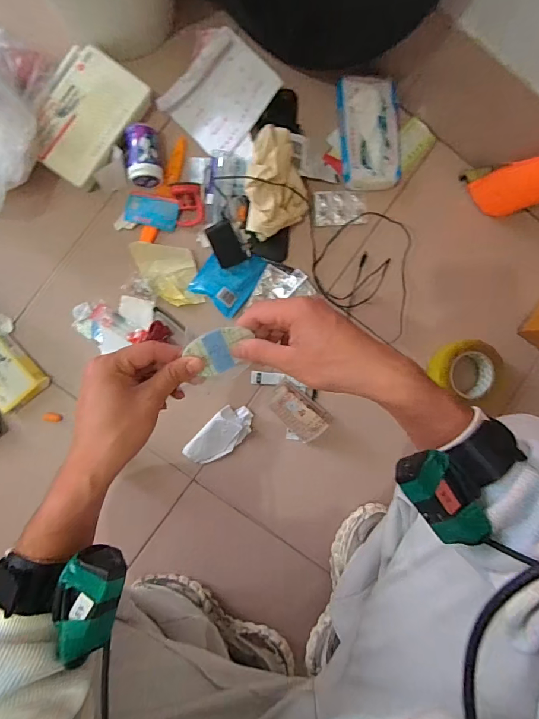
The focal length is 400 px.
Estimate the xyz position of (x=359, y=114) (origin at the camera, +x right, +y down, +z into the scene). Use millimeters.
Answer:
(148, -403, 663)

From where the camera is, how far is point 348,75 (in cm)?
66.3

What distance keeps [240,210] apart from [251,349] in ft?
1.291

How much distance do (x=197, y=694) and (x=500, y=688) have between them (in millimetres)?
271

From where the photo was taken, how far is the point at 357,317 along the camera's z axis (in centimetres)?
71.0

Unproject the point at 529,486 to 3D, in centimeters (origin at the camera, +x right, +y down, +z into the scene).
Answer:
(18.2, 8.9, 28.2)

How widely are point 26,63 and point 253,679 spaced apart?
89.2 cm

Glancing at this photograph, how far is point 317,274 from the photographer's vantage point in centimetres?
70.1

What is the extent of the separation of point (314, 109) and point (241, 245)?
0.272 metres

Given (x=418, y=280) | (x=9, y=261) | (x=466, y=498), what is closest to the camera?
(x=466, y=498)

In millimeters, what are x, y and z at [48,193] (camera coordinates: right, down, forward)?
(-351, -263, 637)

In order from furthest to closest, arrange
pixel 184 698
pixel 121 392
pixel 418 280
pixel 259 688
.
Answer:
1. pixel 418 280
2. pixel 259 688
3. pixel 184 698
4. pixel 121 392

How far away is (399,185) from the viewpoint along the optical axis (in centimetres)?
70.7

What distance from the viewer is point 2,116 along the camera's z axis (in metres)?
0.529

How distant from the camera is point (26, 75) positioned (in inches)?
24.14

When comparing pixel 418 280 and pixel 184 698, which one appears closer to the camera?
pixel 184 698

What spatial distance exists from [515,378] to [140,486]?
0.705 metres

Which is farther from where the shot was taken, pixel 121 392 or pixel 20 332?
pixel 20 332

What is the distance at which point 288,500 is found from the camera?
2.327ft

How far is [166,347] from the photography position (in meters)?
0.347

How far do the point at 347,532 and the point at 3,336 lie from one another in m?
0.658

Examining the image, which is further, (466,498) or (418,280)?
(418,280)

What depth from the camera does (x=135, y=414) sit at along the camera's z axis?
320 mm
